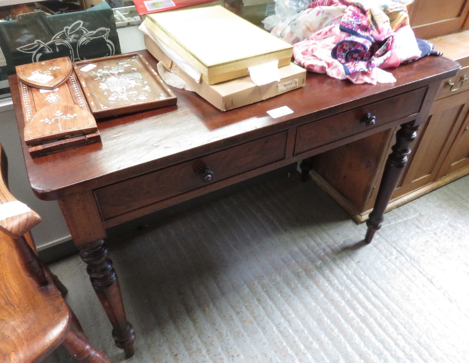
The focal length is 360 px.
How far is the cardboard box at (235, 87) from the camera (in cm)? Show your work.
Opposite edges: (147, 50), (306, 81)
Real size ≈ 38.7 cm
Size in pixels = √((306 − 147)² + (81 − 50)²) = 162 px
Depth = focal length × real size / size in pixels = 360 × 38.7 / 162 = 86.0 cm
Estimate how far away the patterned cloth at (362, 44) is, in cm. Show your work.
Opposite edges: (367, 17), (345, 73)
Real size ≈ 16.6 cm
Size in pixels = √((367 − 345)² + (73 − 17)²) = 60 px
Depth = focal length × real size / size in pixels = 360 × 16.6 / 60 = 99.6 cm
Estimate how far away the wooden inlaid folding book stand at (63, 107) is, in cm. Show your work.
Opposite edges: (43, 61), (65, 149)
Real size ≈ 18.8 cm
Size in pixels = √((65 − 43)² + (149 − 61)²) = 91 px
Depth = focal length × real size / size in pixels = 360 × 18.8 / 91 = 74.4 cm
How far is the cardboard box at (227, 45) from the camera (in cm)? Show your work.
Opposite edges: (144, 20), (291, 55)
Real size ≈ 38.5 cm
Size in pixels = √((291 − 144)² + (55 − 20)²) = 151 px
Depth = focal length × real size / size in pixels = 360 × 38.5 / 151 = 91.8 cm
